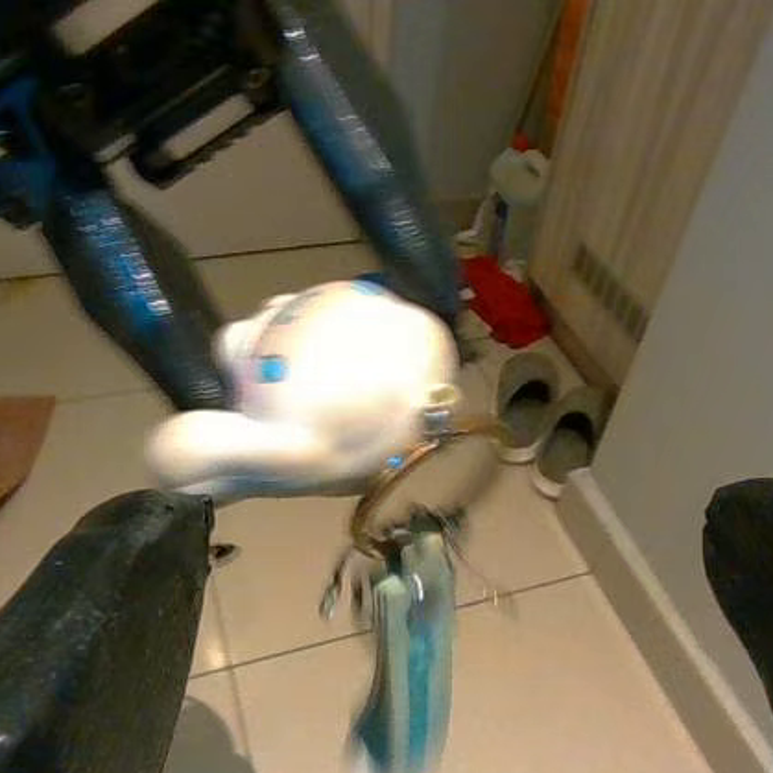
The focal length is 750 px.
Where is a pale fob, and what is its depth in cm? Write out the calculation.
Location: (342, 368)
Edge pixels: (293, 296), (308, 493)
Span in pixels = √((308 - 293)² + (493 - 296)²) = 198 px
Physical span ≈ 2.9 cm
Depth = focal length × physical span / span in pixels = 750 × 2.9 / 198 = 11.0 cm
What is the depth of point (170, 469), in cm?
10.8
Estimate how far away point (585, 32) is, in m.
1.08
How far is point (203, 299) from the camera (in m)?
0.14
